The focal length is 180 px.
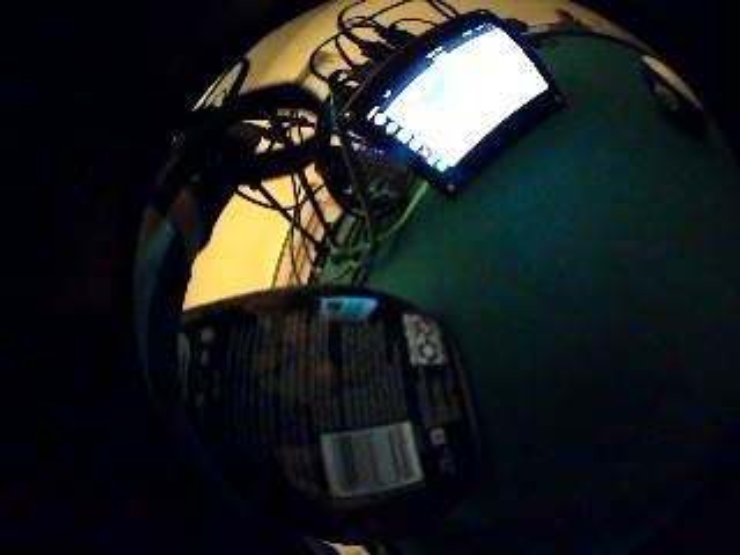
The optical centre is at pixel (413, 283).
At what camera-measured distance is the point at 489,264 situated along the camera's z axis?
0.272ft

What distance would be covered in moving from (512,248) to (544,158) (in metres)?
0.06

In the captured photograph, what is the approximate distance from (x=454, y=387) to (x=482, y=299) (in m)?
0.04

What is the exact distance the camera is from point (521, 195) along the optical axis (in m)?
0.08

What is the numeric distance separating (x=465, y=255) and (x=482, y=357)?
56 millimetres

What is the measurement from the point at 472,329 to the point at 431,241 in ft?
0.26

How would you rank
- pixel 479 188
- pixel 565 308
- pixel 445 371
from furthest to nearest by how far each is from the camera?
pixel 479 188
pixel 445 371
pixel 565 308

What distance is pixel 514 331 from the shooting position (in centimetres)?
6.0

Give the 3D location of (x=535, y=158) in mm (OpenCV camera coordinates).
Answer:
(70, -73, 73)

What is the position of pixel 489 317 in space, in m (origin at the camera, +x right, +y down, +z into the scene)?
(0.033, 0.015, 0.072)

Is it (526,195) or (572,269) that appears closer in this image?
(572,269)

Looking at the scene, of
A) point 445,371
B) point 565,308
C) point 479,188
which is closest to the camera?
point 565,308

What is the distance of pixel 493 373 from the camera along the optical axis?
0.06m

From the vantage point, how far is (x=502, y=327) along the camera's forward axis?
6.5cm

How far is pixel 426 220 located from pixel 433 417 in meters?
0.14

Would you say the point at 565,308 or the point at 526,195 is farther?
the point at 526,195

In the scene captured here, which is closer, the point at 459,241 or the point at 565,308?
the point at 565,308

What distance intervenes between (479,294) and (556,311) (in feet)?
0.12

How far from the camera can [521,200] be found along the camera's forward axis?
0.08 metres

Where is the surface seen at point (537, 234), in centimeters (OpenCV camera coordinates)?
(5.4, -2.1, 6.5)

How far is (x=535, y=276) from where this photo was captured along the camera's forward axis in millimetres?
61

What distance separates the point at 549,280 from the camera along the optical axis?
2.18 inches

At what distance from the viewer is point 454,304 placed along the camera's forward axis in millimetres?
92
